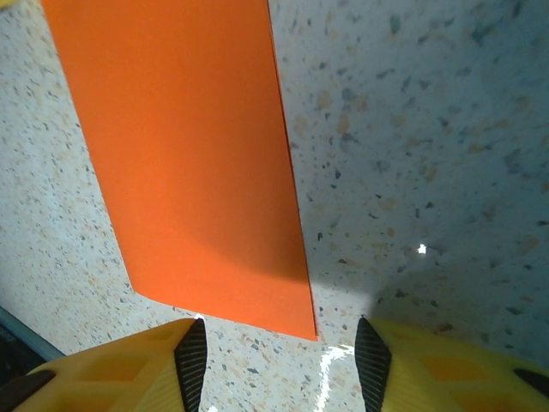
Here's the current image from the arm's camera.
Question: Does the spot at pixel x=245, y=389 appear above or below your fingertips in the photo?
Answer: below

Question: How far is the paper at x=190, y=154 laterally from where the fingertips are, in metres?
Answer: left by 0.030

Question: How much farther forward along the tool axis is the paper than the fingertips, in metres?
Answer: 0.038

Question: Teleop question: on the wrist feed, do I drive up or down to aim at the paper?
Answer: up

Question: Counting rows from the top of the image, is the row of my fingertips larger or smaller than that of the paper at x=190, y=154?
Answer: larger

